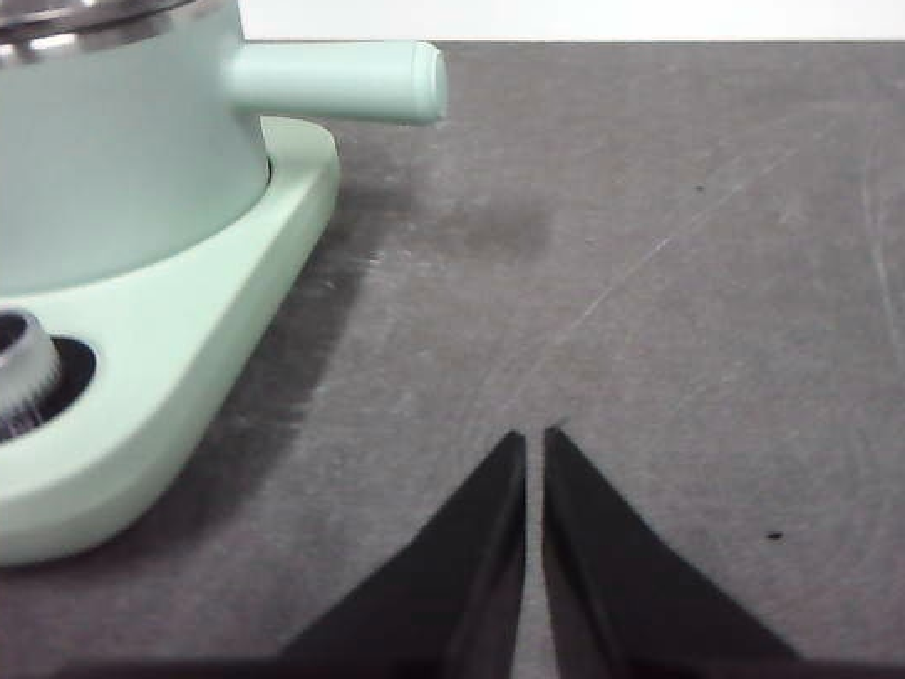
The TCP must translate sideways to align with the small mint-green steamer at (158, 213), by fourteen centimetres left.
The range from the camera to the small mint-green steamer at (158, 213) is twenty-eight centimetres.
